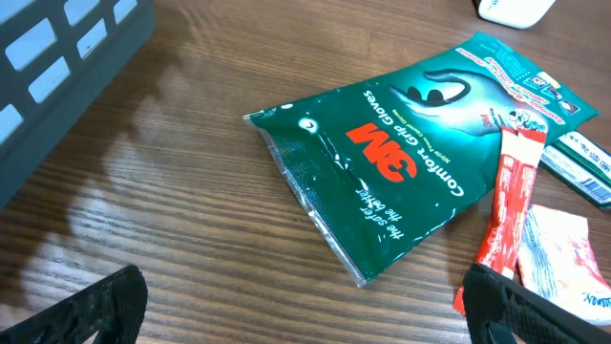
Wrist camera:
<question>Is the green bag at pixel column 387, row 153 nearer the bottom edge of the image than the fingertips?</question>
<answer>No.</answer>
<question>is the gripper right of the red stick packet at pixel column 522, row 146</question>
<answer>No.</answer>
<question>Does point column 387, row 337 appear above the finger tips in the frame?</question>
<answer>No.</answer>
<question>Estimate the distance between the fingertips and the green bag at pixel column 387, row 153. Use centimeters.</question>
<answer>I'd put it at 15.8 cm.</answer>
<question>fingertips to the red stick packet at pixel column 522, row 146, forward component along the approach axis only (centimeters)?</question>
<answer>Looks like 15.5 cm.</answer>
